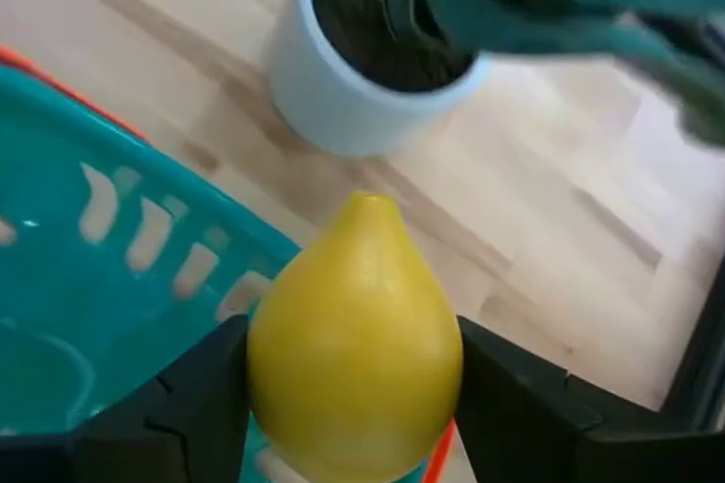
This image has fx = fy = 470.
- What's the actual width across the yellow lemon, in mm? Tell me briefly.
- Approximately 43 millimetres.
